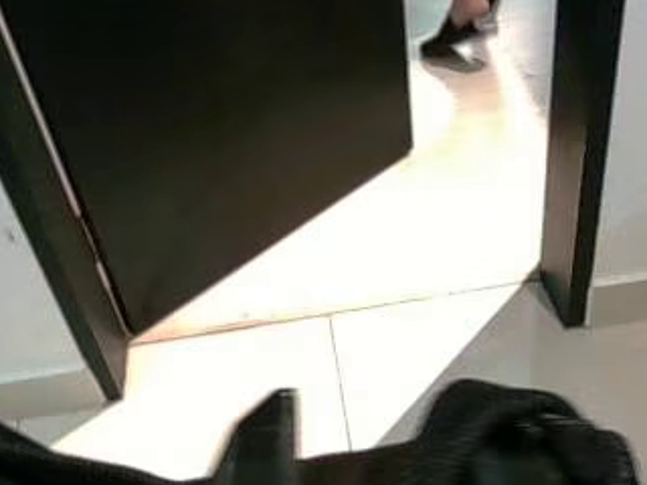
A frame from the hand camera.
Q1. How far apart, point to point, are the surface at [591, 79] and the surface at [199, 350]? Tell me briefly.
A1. Around 0.75m.

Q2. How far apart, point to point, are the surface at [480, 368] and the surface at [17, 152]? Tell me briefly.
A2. Around 0.75m.

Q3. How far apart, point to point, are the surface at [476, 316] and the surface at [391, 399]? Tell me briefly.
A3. Around 0.22m.

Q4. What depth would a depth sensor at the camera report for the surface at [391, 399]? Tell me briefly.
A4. 1.24m.

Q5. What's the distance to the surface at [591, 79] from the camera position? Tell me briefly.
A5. 1.08m.

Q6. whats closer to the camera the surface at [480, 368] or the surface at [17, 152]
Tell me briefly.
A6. Looks like the surface at [17, 152].

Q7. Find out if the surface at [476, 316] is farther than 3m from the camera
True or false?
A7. False

